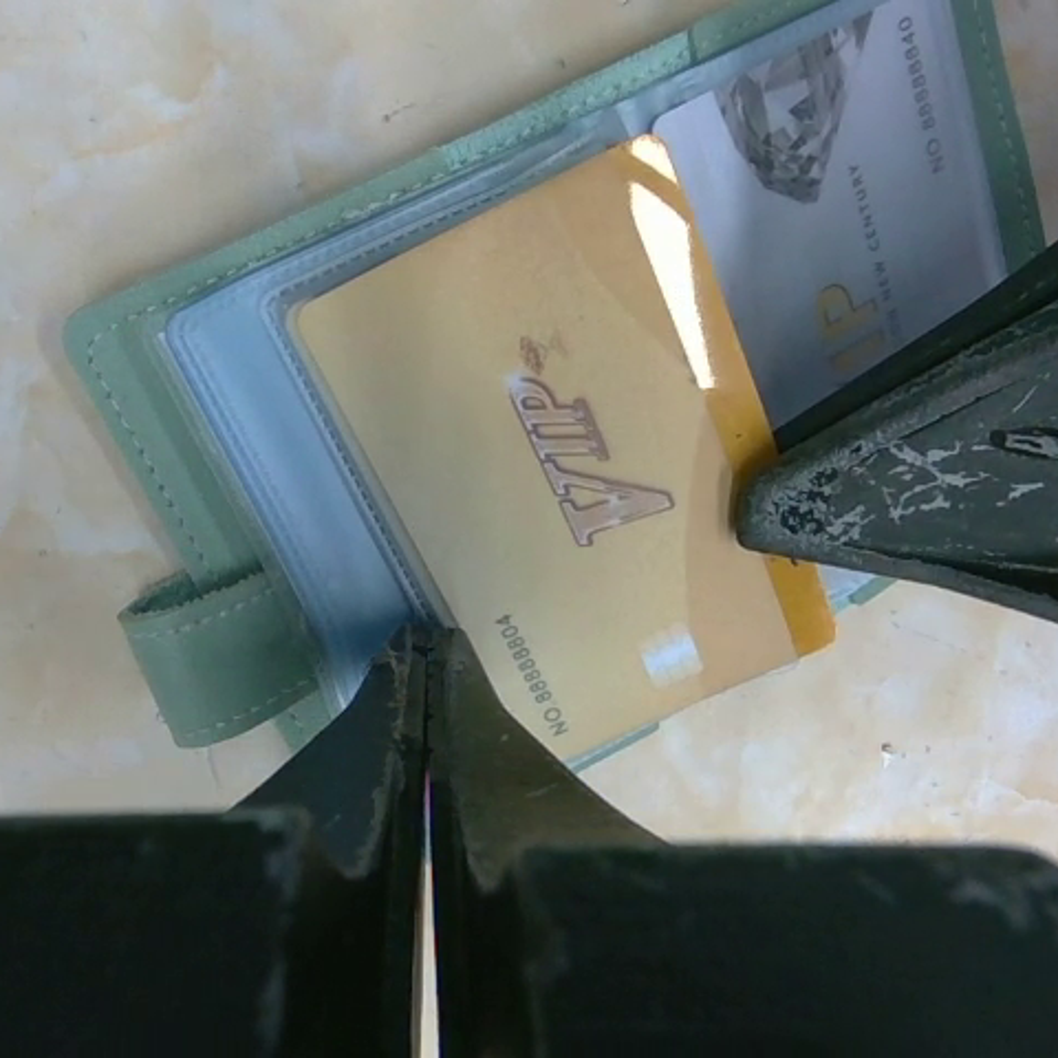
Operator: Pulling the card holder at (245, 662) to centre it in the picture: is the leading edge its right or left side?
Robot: right
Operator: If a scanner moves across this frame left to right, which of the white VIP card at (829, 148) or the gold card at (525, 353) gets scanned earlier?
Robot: the gold card
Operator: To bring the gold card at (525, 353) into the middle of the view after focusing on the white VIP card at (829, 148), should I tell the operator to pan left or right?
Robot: left
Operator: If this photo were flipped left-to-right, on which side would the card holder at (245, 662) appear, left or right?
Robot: right
